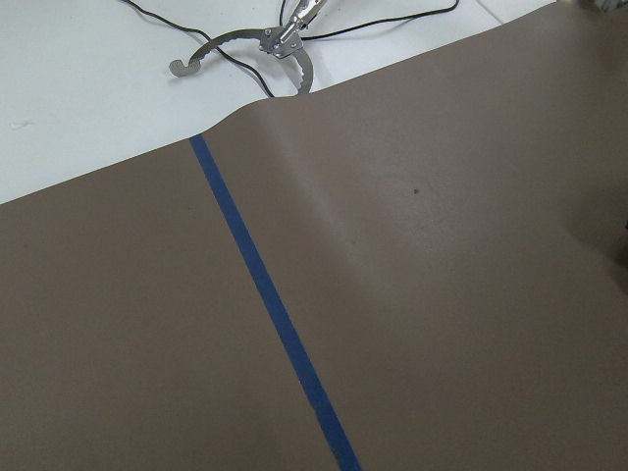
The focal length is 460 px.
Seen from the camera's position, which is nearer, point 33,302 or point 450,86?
point 33,302

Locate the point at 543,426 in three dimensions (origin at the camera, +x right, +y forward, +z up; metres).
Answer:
(0.120, 0.238, -0.099)

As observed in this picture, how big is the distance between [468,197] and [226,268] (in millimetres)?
168

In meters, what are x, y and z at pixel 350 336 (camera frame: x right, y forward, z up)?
(0.021, 0.264, -0.057)

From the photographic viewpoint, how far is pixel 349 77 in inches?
20.42

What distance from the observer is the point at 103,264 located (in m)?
0.289

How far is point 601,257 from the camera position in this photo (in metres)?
0.285

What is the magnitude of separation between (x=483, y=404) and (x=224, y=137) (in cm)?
24.5

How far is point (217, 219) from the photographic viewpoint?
0.996ft

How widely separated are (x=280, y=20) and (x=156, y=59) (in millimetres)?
159

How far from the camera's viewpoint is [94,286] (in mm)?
282

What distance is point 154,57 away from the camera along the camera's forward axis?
1.760ft

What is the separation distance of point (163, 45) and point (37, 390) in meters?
0.433

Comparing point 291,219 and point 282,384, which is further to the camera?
point 291,219

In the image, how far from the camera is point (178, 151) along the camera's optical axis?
332 mm

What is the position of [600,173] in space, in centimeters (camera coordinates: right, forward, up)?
(19.9, 31.8, 4.5)

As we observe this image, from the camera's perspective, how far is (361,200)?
1.016 ft

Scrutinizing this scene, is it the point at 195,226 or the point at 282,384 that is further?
the point at 195,226

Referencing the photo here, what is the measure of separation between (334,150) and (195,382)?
18.2cm

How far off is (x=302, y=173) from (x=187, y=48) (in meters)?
0.321

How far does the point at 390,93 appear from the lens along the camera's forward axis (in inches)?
14.12

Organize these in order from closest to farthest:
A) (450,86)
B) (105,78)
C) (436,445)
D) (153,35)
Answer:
1. (436,445)
2. (450,86)
3. (105,78)
4. (153,35)

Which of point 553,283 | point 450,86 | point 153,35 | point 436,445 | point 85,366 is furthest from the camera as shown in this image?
point 153,35
